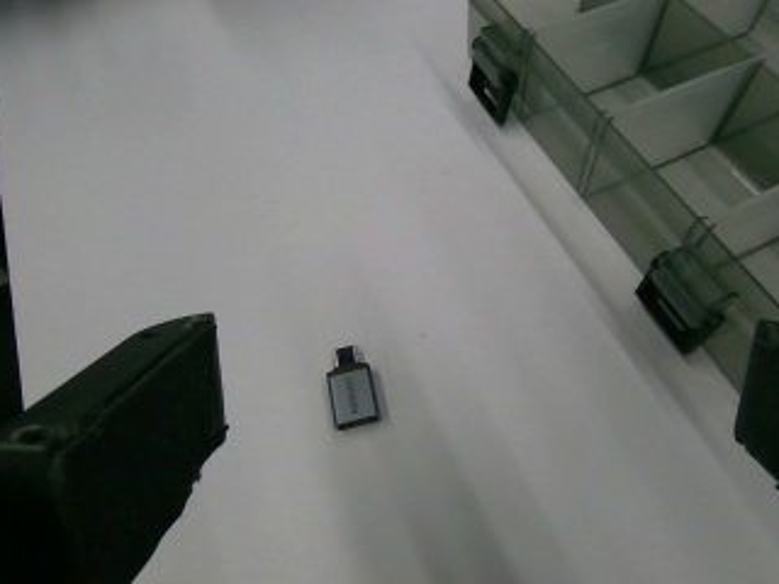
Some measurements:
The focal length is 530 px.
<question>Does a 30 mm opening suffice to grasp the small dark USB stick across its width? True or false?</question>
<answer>true</answer>
